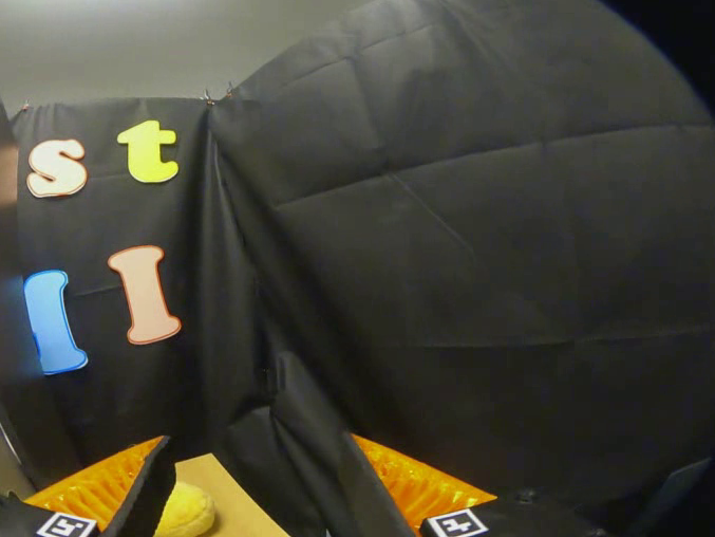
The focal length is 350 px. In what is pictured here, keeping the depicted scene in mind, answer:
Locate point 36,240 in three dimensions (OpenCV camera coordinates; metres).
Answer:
(-0.710, -0.099, 0.509)

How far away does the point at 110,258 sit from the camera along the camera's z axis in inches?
25.27

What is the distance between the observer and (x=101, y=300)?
606 millimetres

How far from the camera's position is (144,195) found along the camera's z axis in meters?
0.73

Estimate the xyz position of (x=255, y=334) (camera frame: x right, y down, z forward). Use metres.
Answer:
(-0.253, 0.188, 0.805)

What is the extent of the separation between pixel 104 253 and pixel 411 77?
2.605 feet

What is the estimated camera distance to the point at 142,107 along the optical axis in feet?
2.54

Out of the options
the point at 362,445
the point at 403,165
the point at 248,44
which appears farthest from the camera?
the point at 248,44

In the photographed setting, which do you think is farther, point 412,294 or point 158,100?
point 158,100

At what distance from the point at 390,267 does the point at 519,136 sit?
1.087 feet

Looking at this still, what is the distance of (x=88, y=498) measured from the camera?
5.6 cm

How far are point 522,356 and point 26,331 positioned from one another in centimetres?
75.5

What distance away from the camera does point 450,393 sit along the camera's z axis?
52.4 centimetres

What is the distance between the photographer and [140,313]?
2.189ft

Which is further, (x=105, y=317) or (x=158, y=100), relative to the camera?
(x=158, y=100)

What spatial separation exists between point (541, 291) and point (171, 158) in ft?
3.10

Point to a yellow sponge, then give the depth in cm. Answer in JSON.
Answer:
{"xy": [182, 512], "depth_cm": 32.5}

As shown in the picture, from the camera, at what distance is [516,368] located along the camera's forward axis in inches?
18.05
